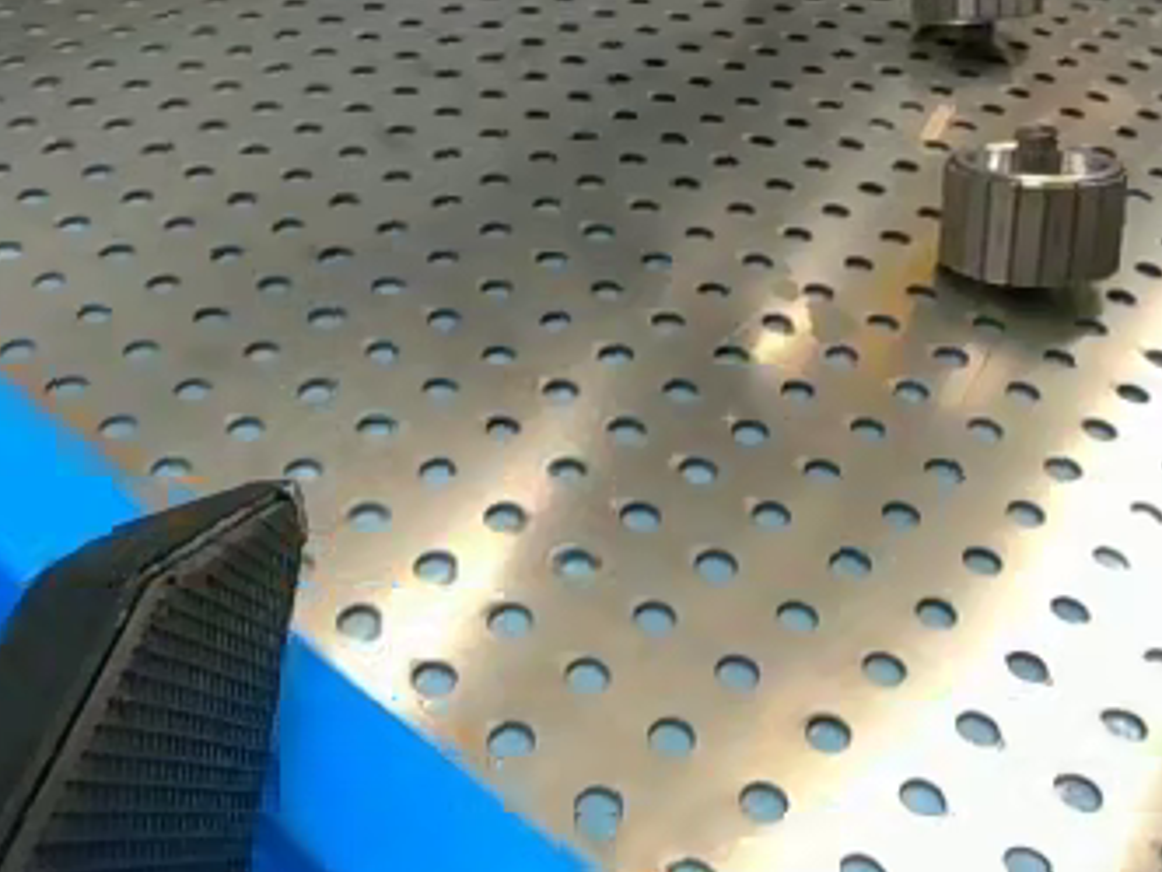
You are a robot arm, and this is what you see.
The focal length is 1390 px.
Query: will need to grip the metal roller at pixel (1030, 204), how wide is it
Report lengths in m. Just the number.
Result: 0.038
